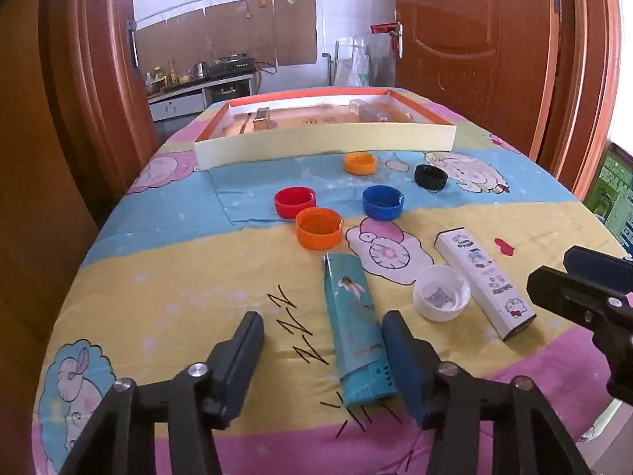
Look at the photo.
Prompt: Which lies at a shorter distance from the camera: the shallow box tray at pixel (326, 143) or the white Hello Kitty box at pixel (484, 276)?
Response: white Hello Kitty box

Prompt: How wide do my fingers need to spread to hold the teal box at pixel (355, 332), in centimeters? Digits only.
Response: 2.1

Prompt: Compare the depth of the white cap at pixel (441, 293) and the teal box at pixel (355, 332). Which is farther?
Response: white cap

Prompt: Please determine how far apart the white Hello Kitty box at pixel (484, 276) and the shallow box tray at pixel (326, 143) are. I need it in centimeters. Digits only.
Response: 20.3

